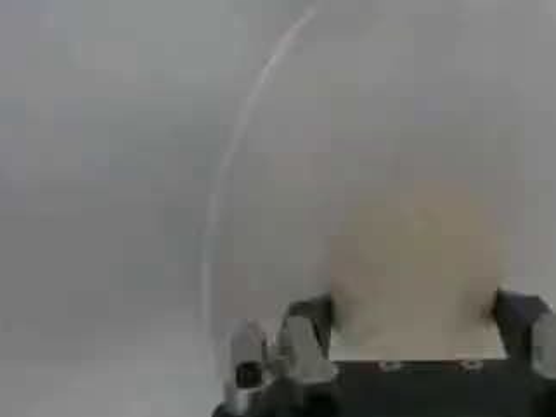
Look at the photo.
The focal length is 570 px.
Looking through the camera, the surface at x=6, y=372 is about 10 inches away.
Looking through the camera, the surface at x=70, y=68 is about 9 inches away.
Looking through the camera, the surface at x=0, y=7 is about 9 inches away.
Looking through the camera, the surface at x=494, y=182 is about 9 inches away.
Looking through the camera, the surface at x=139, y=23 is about 9 inches away.
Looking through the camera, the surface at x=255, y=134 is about 9 inches away.
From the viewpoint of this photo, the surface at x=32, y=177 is 9 inches away.
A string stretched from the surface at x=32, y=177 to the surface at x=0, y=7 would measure 3 inches.
